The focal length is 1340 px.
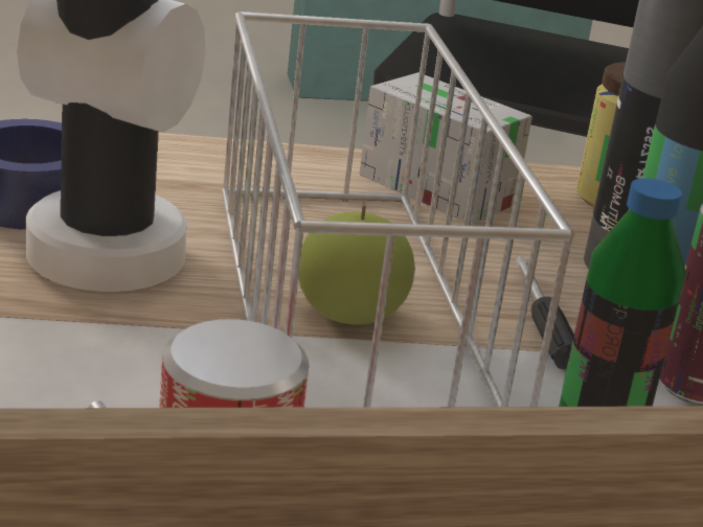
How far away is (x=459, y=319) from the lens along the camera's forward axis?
0.947 m

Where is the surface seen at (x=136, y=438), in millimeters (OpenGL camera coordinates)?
(-79, -65, -495)

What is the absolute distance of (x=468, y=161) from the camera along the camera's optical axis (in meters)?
1.093

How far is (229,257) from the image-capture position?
1007mm

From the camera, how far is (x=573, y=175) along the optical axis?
4.048 ft

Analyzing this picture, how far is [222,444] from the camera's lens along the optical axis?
50.3cm

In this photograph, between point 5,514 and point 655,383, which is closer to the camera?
point 5,514

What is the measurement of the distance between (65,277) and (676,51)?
45.8 cm

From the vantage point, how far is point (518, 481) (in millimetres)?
537

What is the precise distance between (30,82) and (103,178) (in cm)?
8.0

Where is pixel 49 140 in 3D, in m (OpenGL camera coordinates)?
(-0.241, 0.098, -1.072)

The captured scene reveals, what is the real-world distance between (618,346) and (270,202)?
15.22 inches

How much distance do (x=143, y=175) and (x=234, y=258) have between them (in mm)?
103

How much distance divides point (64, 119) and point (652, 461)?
1.718 feet

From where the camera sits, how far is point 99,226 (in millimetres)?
934

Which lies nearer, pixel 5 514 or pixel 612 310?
pixel 5 514

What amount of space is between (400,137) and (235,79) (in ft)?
0.516

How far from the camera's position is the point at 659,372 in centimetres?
83.1

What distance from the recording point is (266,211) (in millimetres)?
858

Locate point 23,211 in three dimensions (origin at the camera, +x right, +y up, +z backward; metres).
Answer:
(-0.245, 0.039, -1.003)
